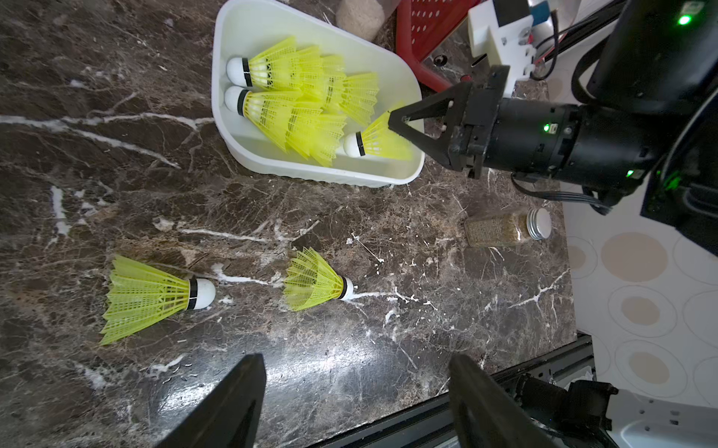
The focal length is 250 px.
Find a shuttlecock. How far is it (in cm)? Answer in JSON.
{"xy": [307, 268], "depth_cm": 30.4}
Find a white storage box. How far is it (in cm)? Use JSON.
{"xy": [255, 24], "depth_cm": 26.1}
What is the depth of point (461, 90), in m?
0.22
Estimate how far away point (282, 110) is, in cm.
26.9
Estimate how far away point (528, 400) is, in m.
0.43
